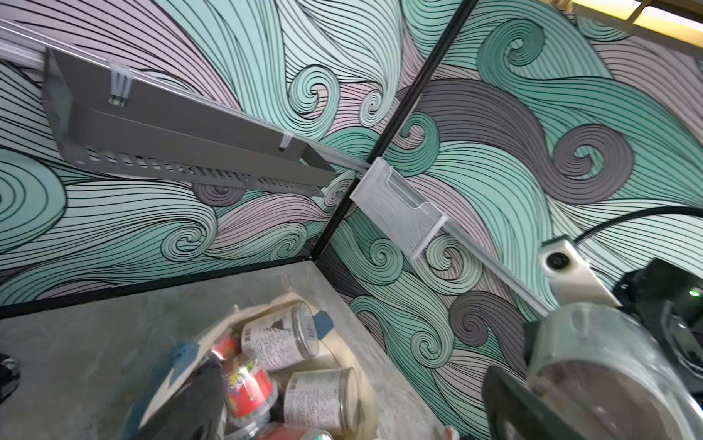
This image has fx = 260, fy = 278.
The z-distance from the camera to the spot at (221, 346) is 38.9 centimetres.
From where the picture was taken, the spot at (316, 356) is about 45.2 centimetres away.
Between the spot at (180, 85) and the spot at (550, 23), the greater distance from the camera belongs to the spot at (550, 23).
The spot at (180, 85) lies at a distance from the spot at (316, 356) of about 47.2 centimetres.
